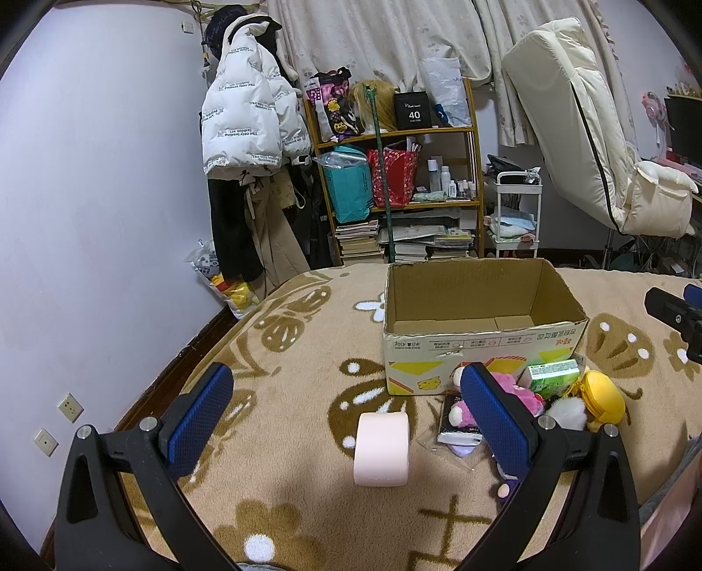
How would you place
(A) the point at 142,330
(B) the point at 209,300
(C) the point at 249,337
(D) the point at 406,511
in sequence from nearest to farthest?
(D) the point at 406,511
(C) the point at 249,337
(A) the point at 142,330
(B) the point at 209,300

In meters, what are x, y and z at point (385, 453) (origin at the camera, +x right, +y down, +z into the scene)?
(0.035, 0.153, 0.213)

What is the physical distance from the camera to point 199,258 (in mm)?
1085

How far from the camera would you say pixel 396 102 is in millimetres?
921

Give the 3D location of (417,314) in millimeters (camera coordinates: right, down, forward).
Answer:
(110, 44, 418)

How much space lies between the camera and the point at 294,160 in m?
1.01

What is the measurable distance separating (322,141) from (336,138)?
0.07 metres

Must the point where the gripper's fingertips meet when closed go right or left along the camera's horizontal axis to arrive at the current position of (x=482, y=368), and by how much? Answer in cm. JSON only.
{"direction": "right", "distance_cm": 5.4}

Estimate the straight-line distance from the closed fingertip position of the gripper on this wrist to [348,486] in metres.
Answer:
0.20

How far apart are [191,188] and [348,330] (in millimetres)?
1118

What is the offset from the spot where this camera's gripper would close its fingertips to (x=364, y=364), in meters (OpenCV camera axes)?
(0.025, 0.076, 0.246)

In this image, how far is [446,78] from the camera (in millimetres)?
814

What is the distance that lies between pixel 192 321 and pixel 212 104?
956 mm

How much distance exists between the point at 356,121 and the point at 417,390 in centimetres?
112.1

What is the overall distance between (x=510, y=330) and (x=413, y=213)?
101.9cm

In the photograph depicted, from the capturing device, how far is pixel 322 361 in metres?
0.40

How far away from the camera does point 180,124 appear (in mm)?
956

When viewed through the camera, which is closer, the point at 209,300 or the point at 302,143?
the point at 302,143

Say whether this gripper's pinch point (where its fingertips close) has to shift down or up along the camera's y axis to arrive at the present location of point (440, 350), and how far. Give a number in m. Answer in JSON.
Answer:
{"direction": "down", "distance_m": 0.031}

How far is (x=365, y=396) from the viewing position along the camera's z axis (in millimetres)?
329

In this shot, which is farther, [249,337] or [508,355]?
[249,337]

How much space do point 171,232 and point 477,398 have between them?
127.4cm

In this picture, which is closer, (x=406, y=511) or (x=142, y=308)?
(x=406, y=511)

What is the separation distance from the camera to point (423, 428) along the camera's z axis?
0.28 m

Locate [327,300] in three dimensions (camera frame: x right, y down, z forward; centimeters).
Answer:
(-4.0, 2.9, 55.3)

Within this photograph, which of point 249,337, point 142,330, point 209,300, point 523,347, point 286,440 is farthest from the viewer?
point 209,300

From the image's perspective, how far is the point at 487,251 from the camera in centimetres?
121.6
